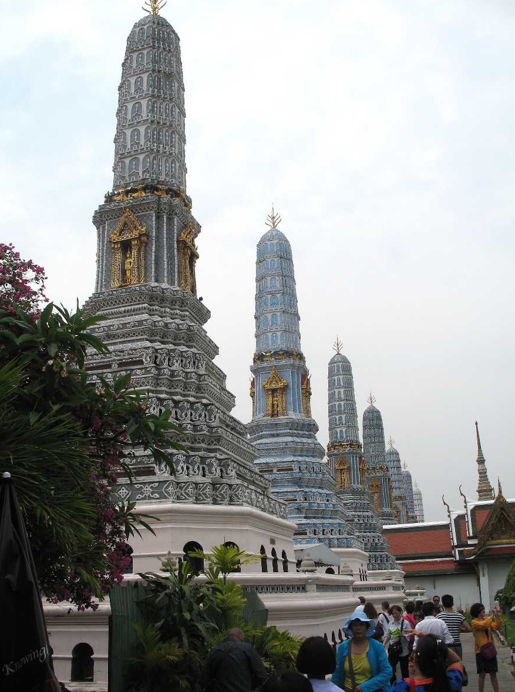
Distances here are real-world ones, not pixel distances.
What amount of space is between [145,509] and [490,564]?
34.6 m

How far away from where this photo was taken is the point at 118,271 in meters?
20.5

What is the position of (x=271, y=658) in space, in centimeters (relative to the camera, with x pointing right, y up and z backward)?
(19, -431, -1016)

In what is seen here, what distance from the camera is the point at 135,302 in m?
19.4

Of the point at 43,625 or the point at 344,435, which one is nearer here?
the point at 43,625

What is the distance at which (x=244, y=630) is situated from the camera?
33.9ft

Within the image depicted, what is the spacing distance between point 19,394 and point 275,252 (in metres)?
28.5

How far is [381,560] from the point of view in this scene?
36728 millimetres

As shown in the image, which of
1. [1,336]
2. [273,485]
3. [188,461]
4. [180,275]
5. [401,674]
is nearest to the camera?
[1,336]

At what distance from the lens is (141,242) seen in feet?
67.4

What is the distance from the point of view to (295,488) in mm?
29149

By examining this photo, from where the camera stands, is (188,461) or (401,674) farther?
(188,461)

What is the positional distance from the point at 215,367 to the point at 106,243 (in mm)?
4808

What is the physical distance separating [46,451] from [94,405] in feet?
5.50

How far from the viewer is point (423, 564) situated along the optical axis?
51.4m

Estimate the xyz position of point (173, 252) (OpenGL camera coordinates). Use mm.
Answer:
(-2359, 2640, -20687)

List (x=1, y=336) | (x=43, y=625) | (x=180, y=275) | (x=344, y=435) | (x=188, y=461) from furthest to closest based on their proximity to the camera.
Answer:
(x=344, y=435)
(x=180, y=275)
(x=188, y=461)
(x=1, y=336)
(x=43, y=625)

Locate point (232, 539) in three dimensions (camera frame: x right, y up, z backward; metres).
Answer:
(-0.53, -4.10, -15.60)

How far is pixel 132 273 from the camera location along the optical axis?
2028cm

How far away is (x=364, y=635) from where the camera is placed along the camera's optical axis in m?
6.43

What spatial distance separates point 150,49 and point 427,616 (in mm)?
19267

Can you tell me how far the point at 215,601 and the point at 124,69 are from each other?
18602 millimetres

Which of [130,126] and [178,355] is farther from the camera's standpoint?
[130,126]
